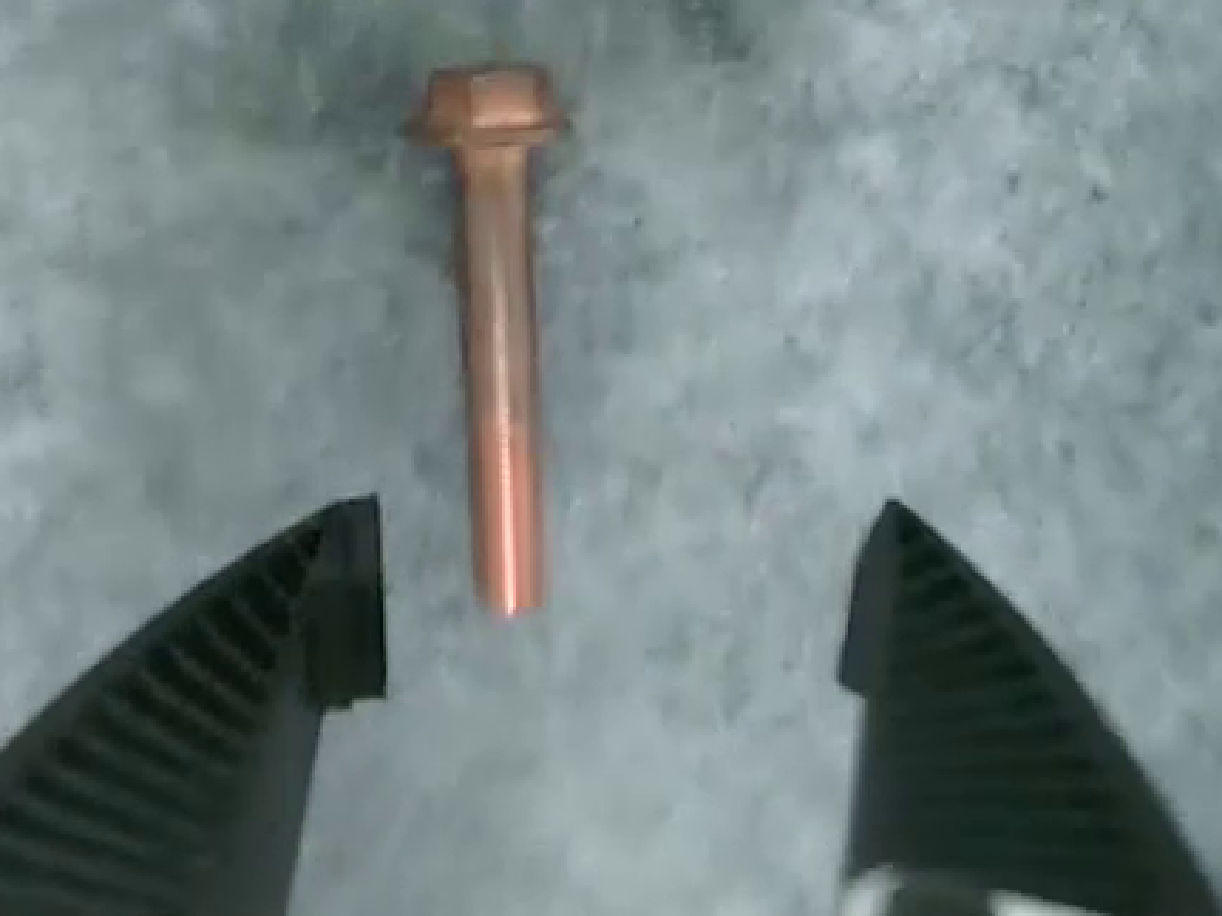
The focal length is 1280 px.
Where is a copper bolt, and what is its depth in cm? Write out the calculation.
Location: (500, 353)
Opposite edges: (486, 66), (486, 602)
Apparent size = 602 - 66 = 536 px
True size ≈ 7.5 cm
Distance = focal length * true size / apparent size = 1280 * 7.5 / 536 = 17.9 cm
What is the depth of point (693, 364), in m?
0.18
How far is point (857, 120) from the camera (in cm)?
17.7
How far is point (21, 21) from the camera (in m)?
0.17
